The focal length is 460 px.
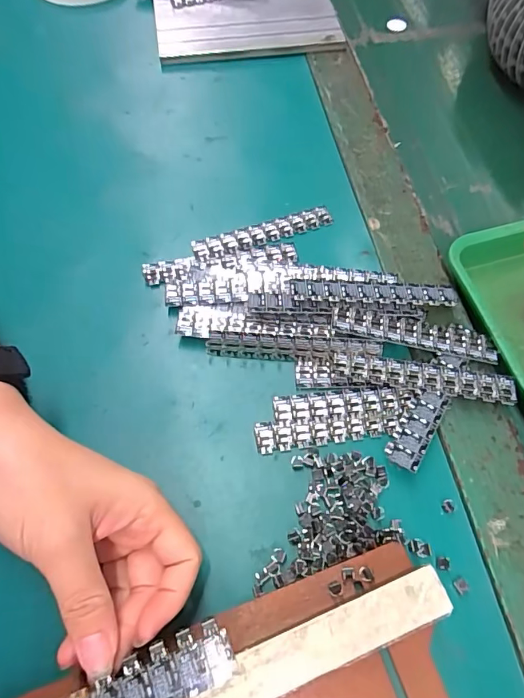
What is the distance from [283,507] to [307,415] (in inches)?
2.17

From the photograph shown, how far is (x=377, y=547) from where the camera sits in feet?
0.77

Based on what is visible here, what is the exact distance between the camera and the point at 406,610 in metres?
0.20

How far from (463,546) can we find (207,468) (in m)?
0.15

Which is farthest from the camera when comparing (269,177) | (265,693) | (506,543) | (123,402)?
(269,177)

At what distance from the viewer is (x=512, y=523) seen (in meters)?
0.24

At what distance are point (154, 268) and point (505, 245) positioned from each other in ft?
0.83

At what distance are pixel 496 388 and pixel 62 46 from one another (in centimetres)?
49.4

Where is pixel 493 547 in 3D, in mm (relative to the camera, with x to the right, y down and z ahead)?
(125, 107, 239)

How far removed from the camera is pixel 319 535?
0.24m

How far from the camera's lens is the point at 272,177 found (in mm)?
371

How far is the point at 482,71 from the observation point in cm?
44.4

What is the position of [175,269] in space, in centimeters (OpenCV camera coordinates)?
(-5.9, -5.5, 32.4)

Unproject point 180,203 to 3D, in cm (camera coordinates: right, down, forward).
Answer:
(-6.2, -11.2, 36.3)

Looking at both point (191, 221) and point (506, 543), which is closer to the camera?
point (506, 543)

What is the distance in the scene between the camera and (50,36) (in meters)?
0.47

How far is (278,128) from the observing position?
39.2 cm

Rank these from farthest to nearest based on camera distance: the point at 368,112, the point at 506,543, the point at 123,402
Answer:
the point at 368,112 > the point at 123,402 > the point at 506,543

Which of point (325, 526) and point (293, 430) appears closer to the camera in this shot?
point (325, 526)

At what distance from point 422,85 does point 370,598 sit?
515 mm

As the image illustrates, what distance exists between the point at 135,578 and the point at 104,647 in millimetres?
36

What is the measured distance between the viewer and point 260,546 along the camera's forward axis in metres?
0.24

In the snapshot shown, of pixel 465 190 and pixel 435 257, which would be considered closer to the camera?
pixel 435 257
